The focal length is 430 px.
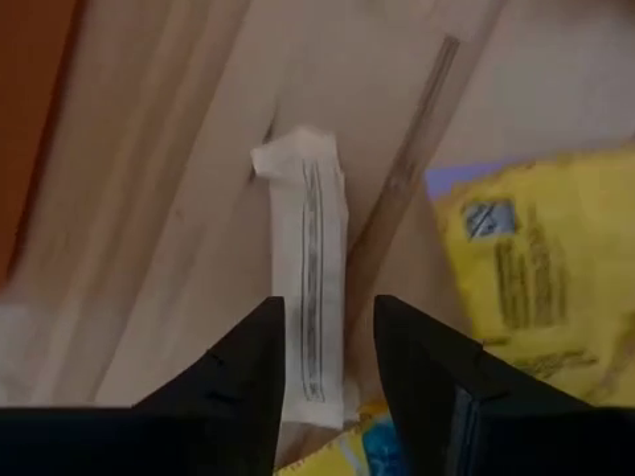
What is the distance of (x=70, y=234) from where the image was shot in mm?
144

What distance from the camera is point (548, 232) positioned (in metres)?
0.109

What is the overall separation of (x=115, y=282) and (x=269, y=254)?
0.182ft

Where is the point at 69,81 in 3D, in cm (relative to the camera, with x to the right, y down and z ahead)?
(-8.7, -5.5, 14.3)

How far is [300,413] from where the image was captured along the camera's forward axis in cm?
12.6

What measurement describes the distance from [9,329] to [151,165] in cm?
8.3

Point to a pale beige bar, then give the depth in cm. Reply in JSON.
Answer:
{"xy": [306, 298], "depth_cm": 12.9}

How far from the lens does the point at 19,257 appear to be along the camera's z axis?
147mm

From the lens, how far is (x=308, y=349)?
12.7 cm

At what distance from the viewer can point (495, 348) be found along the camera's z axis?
0.107 meters

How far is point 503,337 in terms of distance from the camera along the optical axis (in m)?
0.108

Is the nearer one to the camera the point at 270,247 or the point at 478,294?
the point at 478,294

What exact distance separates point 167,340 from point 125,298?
0.021 m

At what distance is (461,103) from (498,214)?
3.4cm

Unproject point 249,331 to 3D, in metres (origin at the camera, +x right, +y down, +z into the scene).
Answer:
(-0.013, 0.018, 0.082)

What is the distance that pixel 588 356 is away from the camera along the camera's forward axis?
108 millimetres
